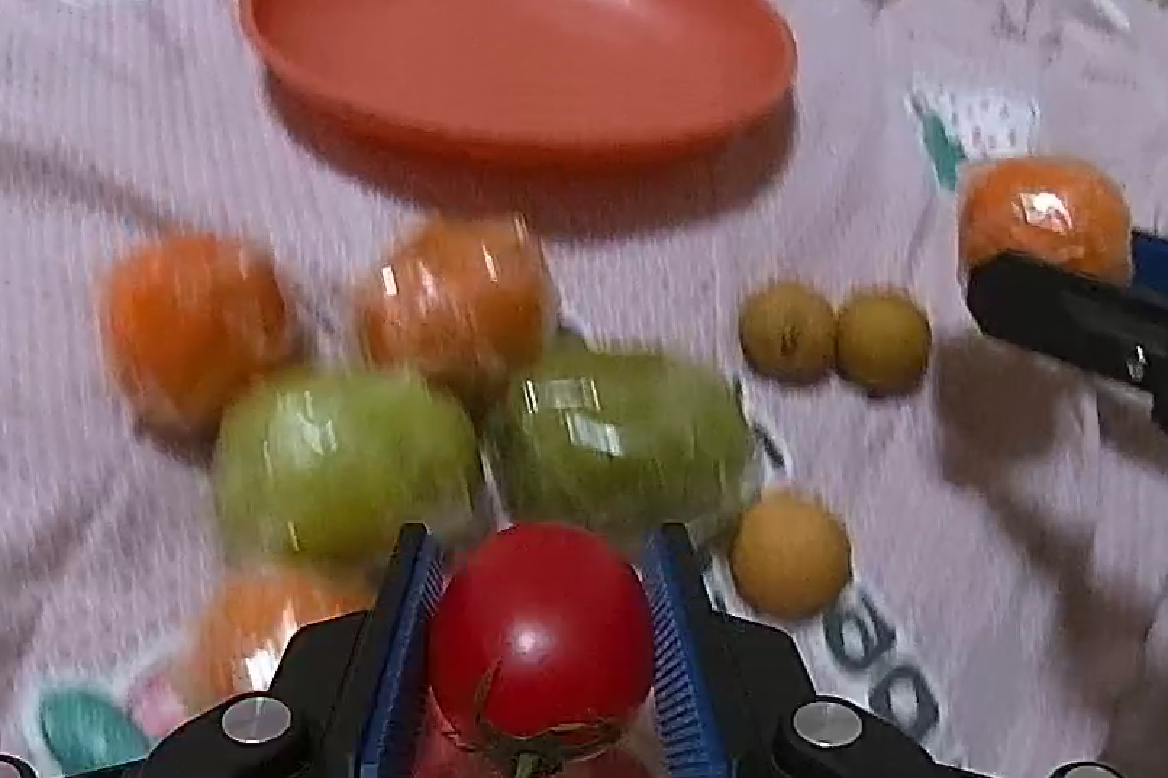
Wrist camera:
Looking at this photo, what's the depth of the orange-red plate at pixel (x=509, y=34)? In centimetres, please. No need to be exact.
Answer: 26 centimetres
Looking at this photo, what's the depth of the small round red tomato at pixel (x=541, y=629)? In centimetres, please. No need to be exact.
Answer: 10 centimetres
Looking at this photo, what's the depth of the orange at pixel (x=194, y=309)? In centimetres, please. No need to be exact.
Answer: 15 centimetres
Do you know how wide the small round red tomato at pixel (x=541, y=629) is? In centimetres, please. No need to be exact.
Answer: 3 centimetres
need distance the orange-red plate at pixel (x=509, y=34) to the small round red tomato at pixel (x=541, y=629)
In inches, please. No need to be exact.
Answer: 8 inches
